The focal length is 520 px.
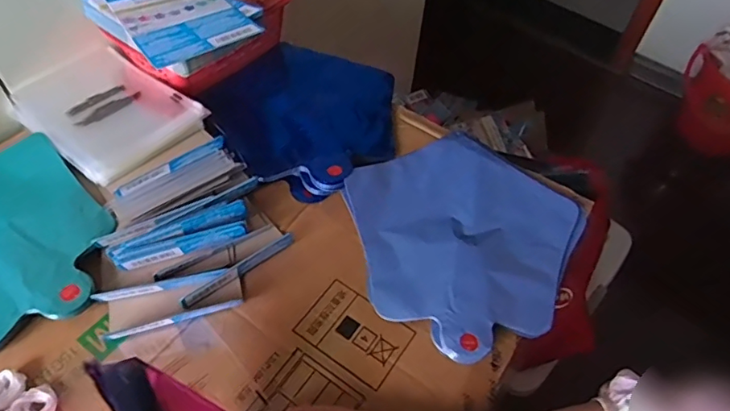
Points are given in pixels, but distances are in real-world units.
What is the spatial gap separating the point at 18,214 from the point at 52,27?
26.6 cm

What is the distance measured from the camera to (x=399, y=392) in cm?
43.8

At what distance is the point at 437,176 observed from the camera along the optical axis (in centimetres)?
56.9

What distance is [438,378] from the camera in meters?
0.448

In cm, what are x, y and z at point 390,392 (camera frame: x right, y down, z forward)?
(2.2, 15.8, 43.8)

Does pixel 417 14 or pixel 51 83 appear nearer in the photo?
pixel 51 83

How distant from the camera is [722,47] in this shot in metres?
2.003

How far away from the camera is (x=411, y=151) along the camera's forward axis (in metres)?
0.599

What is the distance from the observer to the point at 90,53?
642 millimetres

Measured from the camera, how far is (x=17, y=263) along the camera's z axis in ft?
1.535

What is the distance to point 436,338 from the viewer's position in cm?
45.7

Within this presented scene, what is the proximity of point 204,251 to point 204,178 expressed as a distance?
0.285ft

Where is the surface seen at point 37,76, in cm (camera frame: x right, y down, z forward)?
(-38.4, -15.0, 61.2)

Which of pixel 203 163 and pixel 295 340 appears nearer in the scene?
pixel 295 340

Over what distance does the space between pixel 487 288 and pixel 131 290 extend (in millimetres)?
322

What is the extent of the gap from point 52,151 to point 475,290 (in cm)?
45.4

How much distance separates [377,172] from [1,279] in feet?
1.191

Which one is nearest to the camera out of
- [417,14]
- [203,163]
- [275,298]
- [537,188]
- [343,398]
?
[343,398]

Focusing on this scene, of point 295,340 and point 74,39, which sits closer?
point 295,340

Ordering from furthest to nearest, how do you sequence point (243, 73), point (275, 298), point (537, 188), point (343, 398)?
1. point (243, 73)
2. point (537, 188)
3. point (275, 298)
4. point (343, 398)

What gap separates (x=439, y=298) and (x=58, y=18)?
0.565m

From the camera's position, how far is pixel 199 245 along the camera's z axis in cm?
48.0

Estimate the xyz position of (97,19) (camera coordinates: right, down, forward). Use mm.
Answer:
(-302, -210, 591)
